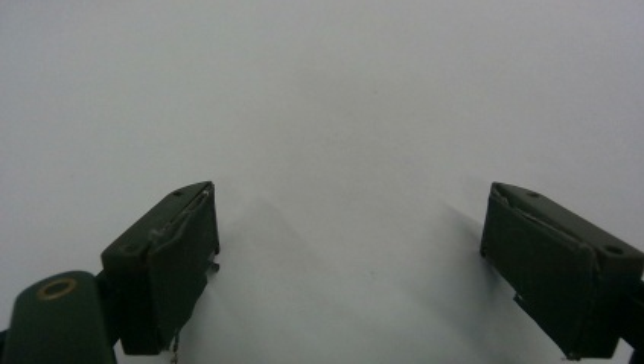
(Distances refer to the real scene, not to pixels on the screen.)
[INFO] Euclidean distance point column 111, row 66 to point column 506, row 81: 17.2 centimetres.
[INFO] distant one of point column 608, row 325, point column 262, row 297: Point column 262, row 297.
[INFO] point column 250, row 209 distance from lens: 11.5 centimetres.
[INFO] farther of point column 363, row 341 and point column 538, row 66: Point column 538, row 66.
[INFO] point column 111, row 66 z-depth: 14.4 centimetres.
